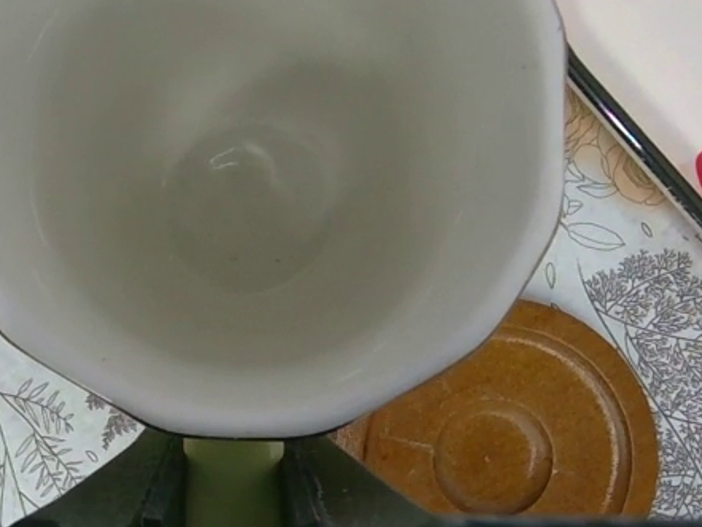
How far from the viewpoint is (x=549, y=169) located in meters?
0.093

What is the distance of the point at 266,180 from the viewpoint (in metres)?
0.121

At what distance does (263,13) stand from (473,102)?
0.035m

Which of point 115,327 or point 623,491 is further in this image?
point 623,491

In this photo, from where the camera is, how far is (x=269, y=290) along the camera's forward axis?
0.118m

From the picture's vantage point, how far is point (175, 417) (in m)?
0.086

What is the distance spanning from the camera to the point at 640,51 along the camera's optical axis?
0.855 feet

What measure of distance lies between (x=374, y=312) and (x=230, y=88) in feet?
0.150

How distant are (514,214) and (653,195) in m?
0.189

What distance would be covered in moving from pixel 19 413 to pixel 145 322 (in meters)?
0.156

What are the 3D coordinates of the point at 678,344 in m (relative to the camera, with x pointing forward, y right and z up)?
(0.260, 0.113, -0.029)

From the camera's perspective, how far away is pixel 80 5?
0.310 feet

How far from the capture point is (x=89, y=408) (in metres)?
0.225

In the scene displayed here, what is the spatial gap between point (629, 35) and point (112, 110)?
211 mm

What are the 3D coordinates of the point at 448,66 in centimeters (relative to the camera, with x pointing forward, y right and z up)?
(10.2, 1.3, 2.7)

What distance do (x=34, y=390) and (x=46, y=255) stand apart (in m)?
0.155

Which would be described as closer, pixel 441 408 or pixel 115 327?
pixel 115 327

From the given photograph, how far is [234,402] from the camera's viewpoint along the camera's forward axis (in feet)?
0.287

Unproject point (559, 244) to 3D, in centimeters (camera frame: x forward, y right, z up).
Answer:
(25.5, 7.1, 0.6)

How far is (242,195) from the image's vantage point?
0.396 ft

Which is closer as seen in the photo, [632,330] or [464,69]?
[464,69]

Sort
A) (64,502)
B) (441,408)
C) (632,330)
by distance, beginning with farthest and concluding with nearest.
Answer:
(632,330) > (441,408) > (64,502)

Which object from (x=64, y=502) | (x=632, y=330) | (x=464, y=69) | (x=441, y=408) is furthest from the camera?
(x=632, y=330)
